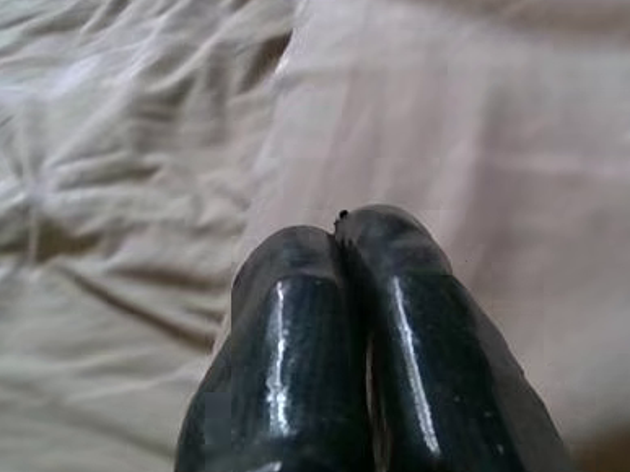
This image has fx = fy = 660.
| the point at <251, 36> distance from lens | 0.504 meters. |
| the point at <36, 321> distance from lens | 0.363 meters. |
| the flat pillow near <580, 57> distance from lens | 0.207 meters. |
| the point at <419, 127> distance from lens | 0.209 meters. |
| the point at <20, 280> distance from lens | 0.387 meters. |
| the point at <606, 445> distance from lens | 0.125 meters. |
